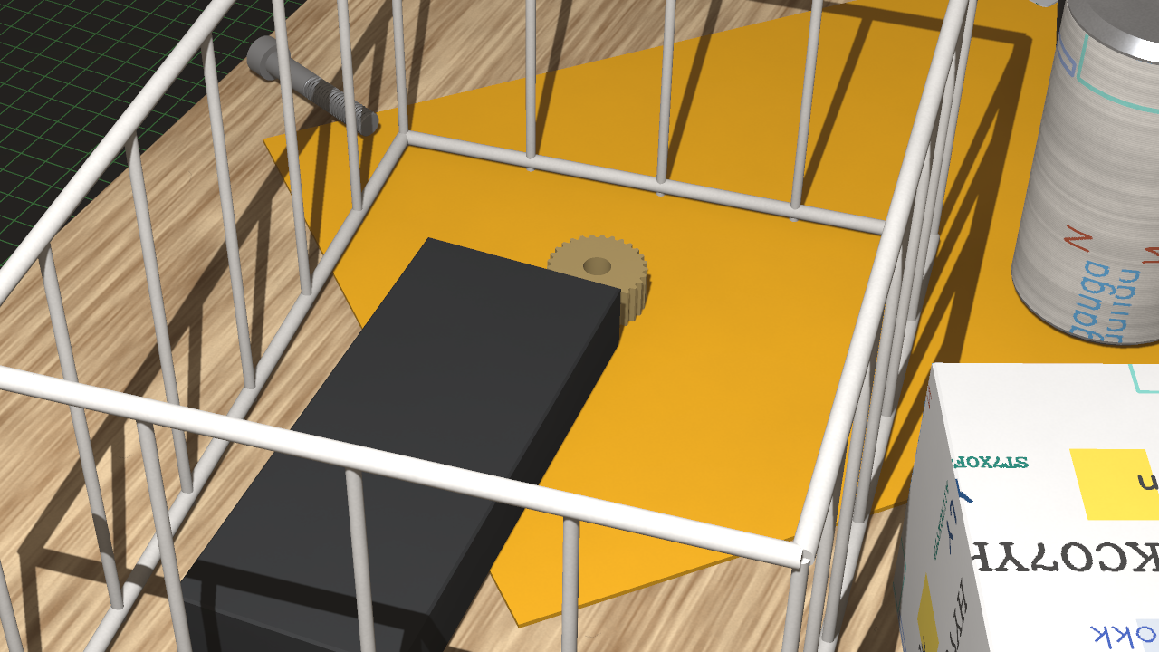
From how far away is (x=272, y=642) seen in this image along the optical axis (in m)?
0.573

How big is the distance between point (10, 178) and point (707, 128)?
137.0 cm

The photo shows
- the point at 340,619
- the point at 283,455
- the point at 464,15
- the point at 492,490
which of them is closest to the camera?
the point at 492,490

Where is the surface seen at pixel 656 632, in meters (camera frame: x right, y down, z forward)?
(0.023, 0.091, 0.606)

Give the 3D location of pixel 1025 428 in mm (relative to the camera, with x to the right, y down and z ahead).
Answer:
(118, 27, 539)

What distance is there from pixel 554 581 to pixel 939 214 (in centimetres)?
21.1

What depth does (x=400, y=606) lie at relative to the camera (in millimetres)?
575

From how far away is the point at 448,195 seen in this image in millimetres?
758

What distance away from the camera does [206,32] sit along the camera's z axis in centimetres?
57.4

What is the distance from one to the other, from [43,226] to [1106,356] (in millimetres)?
368

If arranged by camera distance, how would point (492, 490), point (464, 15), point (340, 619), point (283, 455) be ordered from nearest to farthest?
1. point (492, 490)
2. point (340, 619)
3. point (283, 455)
4. point (464, 15)

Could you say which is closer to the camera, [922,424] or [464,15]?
[922,424]

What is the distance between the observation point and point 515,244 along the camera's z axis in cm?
73.7

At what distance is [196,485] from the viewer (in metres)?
0.637

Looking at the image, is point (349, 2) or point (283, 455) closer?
point (283, 455)

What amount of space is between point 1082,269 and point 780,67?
7.38 inches

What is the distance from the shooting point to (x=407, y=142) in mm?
775

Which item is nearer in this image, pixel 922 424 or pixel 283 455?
pixel 922 424

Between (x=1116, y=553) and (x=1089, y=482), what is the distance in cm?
2.5

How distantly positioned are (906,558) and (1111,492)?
3.45 inches

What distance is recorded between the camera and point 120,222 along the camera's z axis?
2.447 ft

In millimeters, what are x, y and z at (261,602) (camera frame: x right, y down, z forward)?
(-90, 78, 575)

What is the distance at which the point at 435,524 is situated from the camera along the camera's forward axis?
0.599 m
